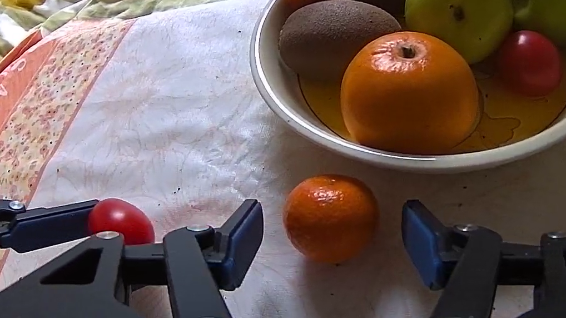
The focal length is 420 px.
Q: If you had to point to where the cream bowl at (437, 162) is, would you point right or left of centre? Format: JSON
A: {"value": "right"}
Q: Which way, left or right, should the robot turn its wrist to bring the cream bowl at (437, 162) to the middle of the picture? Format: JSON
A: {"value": "right"}
